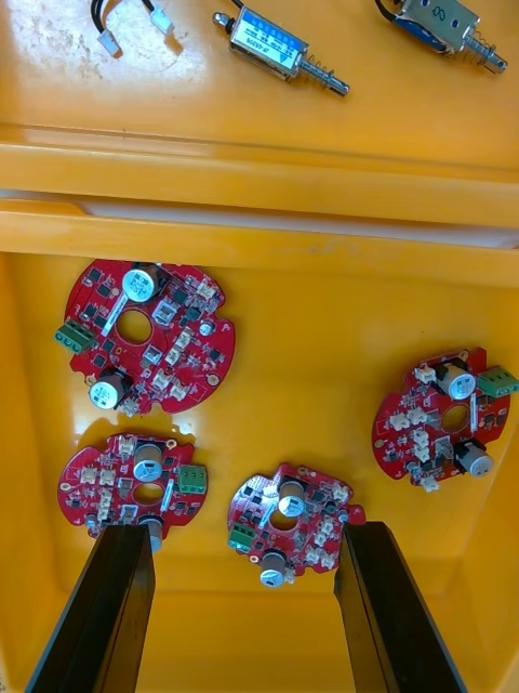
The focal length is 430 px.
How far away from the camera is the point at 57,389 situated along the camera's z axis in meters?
0.25

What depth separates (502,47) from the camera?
184 mm

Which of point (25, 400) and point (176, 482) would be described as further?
point (176, 482)

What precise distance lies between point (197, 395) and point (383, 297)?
4.48 inches

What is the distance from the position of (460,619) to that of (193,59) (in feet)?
1.32

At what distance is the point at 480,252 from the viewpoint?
155mm

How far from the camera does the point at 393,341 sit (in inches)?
9.44

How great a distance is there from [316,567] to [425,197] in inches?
10.09

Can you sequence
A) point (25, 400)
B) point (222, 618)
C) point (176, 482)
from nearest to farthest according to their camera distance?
point (25, 400) → point (176, 482) → point (222, 618)

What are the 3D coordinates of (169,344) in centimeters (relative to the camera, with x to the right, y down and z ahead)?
(-4.2, 0.5, 22.4)

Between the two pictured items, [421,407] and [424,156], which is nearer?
[424,156]

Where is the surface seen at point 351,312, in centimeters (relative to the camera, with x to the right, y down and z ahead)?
(5.6, -1.3, 23.1)

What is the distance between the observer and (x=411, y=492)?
11.37 inches

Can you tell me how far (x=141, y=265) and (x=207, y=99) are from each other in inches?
3.17

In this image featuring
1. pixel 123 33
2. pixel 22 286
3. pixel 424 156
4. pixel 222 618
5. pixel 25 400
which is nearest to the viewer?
pixel 123 33

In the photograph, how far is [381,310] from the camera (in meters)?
0.23

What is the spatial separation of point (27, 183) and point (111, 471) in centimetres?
17.5

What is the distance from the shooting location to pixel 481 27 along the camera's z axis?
0.18 m

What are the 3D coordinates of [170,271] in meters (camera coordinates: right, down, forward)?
(-0.039, -0.032, 0.210)

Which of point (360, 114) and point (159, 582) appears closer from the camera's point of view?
point (360, 114)

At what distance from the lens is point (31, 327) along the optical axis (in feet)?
0.76

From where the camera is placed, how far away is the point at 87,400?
9.80 inches

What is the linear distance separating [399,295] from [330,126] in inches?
3.65
